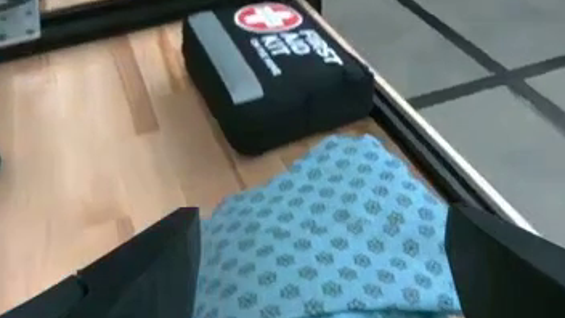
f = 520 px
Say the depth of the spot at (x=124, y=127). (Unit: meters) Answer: 0.497 meters
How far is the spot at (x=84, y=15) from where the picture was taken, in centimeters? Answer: 65.4 centimeters
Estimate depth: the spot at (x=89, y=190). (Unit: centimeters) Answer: 43.5 centimeters
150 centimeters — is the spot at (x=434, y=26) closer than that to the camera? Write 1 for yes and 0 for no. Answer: 0
